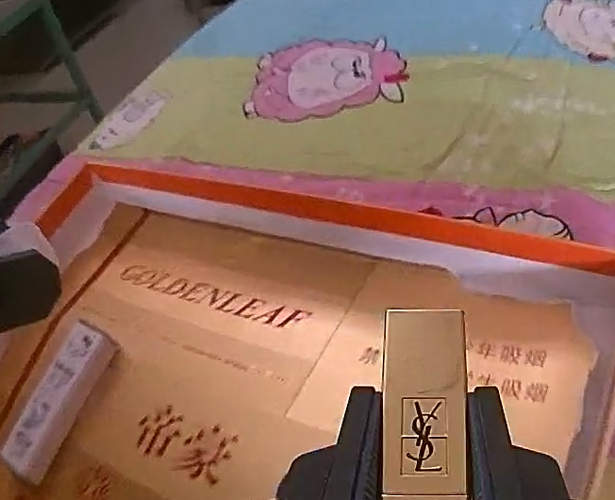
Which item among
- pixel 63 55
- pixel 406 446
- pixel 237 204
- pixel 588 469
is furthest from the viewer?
pixel 63 55

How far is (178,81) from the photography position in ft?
1.47

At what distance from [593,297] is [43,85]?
2.41 metres

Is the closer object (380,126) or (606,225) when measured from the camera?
(606,225)

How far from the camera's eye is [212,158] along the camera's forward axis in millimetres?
355

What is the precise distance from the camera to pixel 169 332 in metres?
0.26

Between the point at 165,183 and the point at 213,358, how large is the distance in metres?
0.10

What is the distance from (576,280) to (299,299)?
118 millimetres

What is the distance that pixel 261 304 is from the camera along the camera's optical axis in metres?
0.26

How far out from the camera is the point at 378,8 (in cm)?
44.7

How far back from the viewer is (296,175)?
0.32 metres

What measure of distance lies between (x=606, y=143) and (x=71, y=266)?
12.02 inches

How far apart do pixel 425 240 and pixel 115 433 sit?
15.6 cm

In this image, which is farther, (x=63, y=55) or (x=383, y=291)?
(x=63, y=55)

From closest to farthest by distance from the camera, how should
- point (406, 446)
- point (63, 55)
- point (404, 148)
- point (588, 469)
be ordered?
point (406, 446), point (588, 469), point (404, 148), point (63, 55)

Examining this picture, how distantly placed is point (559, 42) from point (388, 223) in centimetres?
21.7

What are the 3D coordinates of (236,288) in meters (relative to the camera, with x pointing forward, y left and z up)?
(0.271, 0.033, -0.018)

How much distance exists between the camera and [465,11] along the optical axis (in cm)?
40.7

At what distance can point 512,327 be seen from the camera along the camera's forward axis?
213 mm

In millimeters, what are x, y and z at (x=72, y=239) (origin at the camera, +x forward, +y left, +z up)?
(326, 141, 6)

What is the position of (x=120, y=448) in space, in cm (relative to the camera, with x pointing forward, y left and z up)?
(22.8, 8.2, -8.2)

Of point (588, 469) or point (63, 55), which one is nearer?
point (588, 469)

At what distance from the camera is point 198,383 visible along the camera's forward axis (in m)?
0.24
